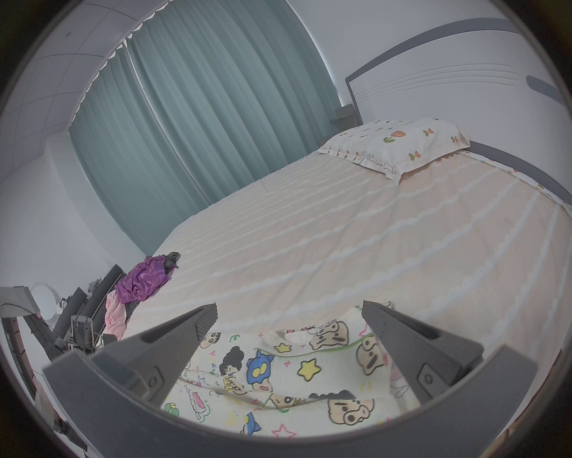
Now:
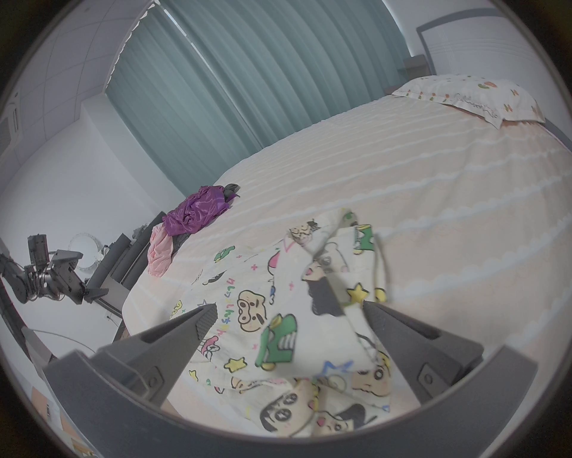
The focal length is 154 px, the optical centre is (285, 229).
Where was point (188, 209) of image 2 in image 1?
[135, 280]
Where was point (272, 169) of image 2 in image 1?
[205, 240]
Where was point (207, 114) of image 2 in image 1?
[157, 169]
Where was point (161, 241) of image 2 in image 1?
[116, 309]
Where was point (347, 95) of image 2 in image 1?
[283, 150]
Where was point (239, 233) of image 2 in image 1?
[172, 310]
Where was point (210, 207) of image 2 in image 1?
[153, 280]
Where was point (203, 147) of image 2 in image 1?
[155, 200]
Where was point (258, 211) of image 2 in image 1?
[186, 290]
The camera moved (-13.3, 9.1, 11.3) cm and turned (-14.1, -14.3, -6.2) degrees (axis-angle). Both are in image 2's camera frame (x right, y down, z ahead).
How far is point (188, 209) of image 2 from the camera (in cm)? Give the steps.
Match in image 1: (135, 280)
Lens distortion: too large to triangulate
Depth by eye ~ 53.0 cm
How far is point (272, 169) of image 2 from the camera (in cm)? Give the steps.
Match in image 1: (205, 240)
Lens distortion: too large to triangulate
Depth by eye ~ 60.1 cm
